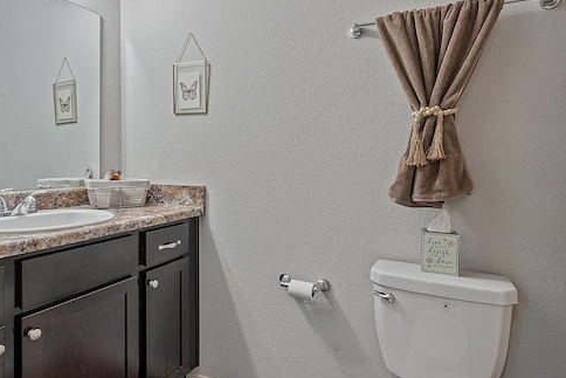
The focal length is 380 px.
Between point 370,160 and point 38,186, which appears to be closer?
point 370,160

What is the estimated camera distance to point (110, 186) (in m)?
1.84

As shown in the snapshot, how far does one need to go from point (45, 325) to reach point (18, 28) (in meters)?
1.33

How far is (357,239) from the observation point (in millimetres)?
1558

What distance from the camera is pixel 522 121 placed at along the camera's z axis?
1281 mm

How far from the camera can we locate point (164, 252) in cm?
169

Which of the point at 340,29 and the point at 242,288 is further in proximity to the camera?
the point at 242,288

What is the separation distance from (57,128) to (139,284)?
0.93 m

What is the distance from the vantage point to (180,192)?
1926 mm

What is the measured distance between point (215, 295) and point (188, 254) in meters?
0.24

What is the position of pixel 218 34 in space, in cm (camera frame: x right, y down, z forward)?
(-32, -76, 179)

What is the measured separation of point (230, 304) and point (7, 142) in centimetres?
127

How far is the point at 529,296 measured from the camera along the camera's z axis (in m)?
1.31

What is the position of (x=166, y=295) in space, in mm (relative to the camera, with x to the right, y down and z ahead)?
(-528, 479, 1720)

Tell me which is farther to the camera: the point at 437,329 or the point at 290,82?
the point at 290,82

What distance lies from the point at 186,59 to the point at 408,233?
1.35 m

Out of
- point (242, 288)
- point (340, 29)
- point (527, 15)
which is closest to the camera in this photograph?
point (527, 15)

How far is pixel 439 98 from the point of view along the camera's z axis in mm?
1293

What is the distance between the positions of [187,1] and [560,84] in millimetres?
1654

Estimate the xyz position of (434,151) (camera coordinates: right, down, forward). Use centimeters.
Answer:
(51, -13, 128)

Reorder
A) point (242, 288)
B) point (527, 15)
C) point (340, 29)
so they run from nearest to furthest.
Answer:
1. point (527, 15)
2. point (340, 29)
3. point (242, 288)

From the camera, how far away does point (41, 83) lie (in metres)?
1.77

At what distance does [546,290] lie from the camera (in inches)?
50.8
